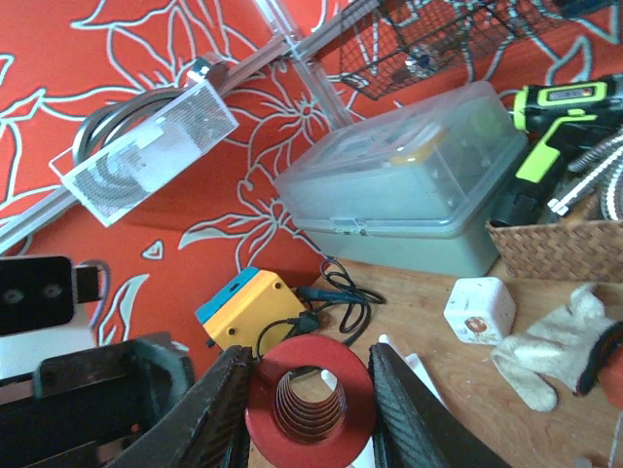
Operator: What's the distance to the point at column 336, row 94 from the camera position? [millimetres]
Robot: 825 millimetres
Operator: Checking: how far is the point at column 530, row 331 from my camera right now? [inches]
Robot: 15.5 inches
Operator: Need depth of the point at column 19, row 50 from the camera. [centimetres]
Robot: 57.8 centimetres
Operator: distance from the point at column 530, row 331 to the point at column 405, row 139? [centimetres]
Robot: 26.9 centimetres
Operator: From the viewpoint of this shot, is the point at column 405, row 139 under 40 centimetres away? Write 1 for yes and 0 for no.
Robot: 0
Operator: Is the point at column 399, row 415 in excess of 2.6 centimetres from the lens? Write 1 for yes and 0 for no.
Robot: 1
